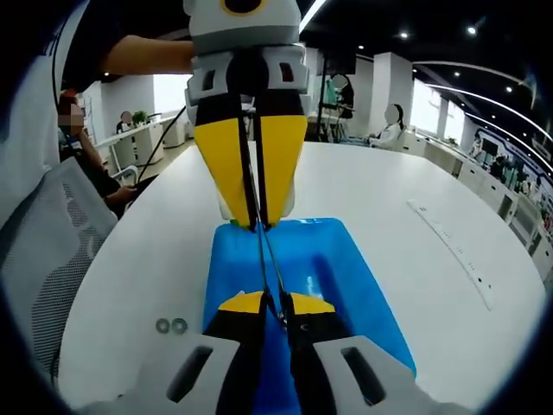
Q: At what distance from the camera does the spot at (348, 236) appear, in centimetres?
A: 15.6
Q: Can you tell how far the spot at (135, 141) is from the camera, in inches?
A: 94.0
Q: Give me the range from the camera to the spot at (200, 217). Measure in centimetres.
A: 25.9
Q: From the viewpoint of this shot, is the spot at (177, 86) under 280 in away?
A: yep
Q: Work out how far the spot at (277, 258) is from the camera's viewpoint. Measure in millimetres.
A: 191
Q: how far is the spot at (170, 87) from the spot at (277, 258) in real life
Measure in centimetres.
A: 494.5
